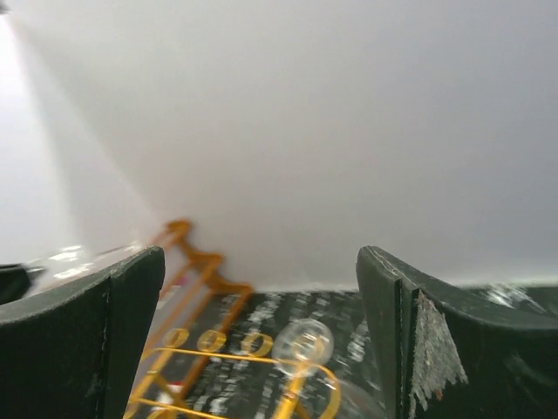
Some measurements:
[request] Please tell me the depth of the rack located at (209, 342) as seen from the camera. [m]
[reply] 0.972m
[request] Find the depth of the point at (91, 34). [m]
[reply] 0.774m
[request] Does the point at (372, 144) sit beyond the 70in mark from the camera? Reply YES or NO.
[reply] NO
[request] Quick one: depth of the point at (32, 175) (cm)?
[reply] 79.8cm
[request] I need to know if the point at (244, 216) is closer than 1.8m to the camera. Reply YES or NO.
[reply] YES
